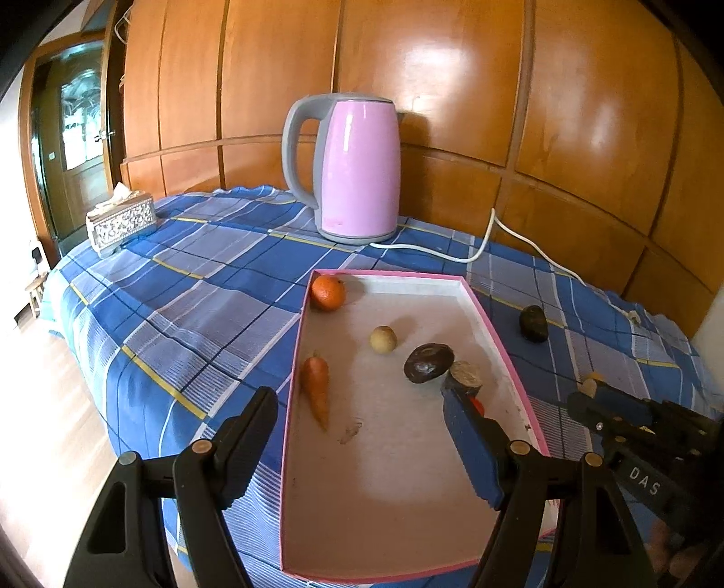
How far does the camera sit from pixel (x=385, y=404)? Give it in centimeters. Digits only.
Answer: 22.4
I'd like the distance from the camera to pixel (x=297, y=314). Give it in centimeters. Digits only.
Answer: 30.8
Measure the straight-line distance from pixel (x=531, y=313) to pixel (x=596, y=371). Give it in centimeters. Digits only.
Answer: 12.0
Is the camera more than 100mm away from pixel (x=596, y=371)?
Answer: yes
